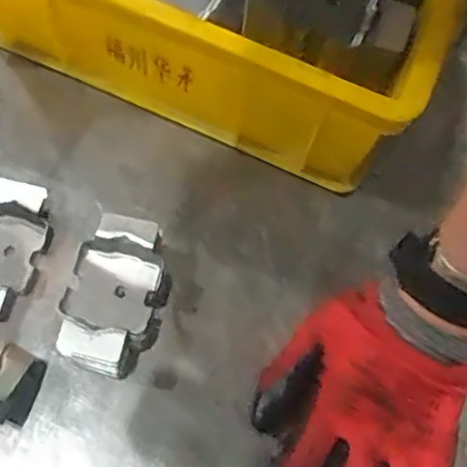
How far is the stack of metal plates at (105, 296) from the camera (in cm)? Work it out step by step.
Edge pixels: (142, 219), (89, 370)
Physical size ≈ 10.1 cm
Size in the image = √((142 - 89)² + (370 - 219)²) = 160 px
Focal length ≈ 660 px
Depth = focal length · physical size / size in the image = 660 · 10.1 / 160 = 41.7 cm
